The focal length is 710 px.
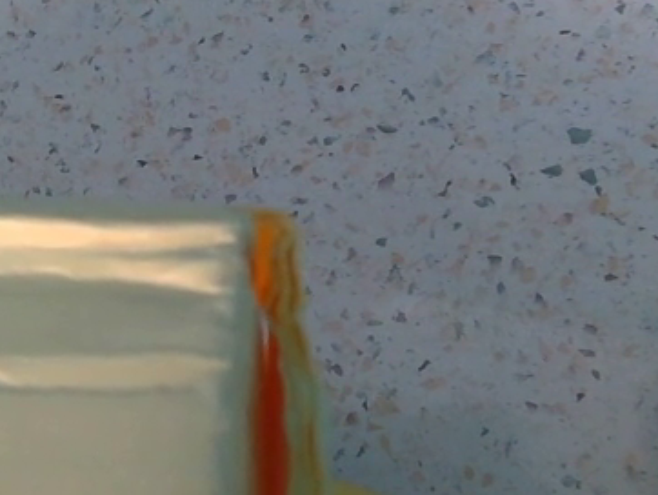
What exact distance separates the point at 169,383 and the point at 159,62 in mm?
76

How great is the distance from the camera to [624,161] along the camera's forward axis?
5.67 inches

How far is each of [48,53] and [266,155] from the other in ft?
0.21

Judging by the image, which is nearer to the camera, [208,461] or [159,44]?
[208,461]

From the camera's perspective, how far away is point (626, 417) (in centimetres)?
13.1

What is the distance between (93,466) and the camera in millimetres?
134

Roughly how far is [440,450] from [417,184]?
52 mm

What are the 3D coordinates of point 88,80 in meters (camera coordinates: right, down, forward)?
(-0.059, -0.041, 0.167)

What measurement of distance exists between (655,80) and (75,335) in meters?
0.13

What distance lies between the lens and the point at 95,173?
16.0 centimetres

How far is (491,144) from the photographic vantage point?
0.15m

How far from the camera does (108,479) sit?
133 mm

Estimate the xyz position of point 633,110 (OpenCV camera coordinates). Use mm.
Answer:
(59, -27, 147)

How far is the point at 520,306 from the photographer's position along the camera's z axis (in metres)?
0.14

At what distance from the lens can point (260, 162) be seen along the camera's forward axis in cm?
15.5

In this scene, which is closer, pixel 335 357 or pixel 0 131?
pixel 335 357

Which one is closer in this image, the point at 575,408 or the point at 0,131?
the point at 575,408

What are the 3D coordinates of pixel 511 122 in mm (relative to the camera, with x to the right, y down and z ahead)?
(37, -25, 149)

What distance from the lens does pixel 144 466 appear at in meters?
0.13

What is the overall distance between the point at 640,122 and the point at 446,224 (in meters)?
0.04

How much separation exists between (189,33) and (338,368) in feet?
0.28
